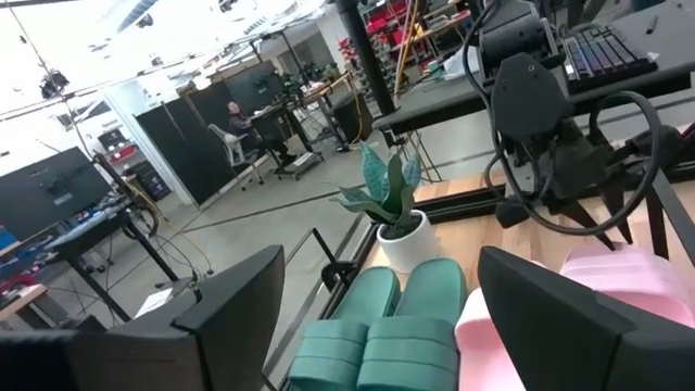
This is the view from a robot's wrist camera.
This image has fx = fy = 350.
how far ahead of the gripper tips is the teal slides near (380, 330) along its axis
roughly 8.6 inches
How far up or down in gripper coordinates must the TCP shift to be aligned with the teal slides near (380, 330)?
down 8.5 inches
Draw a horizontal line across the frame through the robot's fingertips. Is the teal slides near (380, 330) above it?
no
